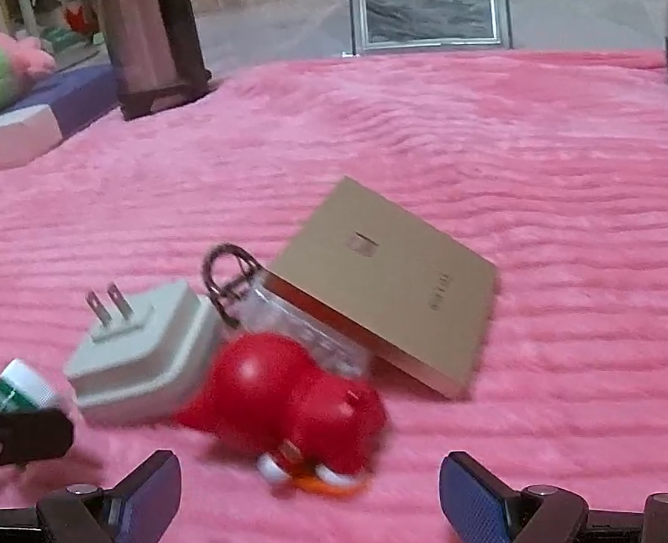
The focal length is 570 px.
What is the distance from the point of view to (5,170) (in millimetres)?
614

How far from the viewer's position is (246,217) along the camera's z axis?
0.38 meters

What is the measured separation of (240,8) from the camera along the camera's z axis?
1.99 metres

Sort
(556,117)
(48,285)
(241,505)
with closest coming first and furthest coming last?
(241,505)
(48,285)
(556,117)

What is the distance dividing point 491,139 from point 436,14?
1.304ft

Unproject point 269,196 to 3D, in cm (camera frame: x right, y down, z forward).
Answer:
(-4.4, -5.2, 39.6)

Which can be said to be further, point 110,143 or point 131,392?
point 110,143

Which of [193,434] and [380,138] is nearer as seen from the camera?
[193,434]

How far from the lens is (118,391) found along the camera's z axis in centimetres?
22.3

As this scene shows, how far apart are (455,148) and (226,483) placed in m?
0.28

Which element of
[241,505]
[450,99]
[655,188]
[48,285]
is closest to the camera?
[241,505]

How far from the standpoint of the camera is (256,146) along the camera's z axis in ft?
1.59

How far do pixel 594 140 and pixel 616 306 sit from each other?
195 millimetres

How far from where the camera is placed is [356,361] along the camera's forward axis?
221 millimetres

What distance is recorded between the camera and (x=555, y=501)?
3.47 inches

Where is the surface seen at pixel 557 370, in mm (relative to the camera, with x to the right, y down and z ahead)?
(89, 38, 215)

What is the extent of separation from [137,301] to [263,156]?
236 millimetres

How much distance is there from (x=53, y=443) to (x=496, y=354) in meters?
0.17

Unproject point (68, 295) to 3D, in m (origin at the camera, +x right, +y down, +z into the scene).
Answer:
(-0.165, 0.012, 0.333)

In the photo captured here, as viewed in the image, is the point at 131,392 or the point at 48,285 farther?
the point at 48,285

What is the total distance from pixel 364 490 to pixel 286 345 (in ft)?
0.19

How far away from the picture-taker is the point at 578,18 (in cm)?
89.0

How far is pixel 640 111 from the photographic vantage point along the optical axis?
43.0 cm
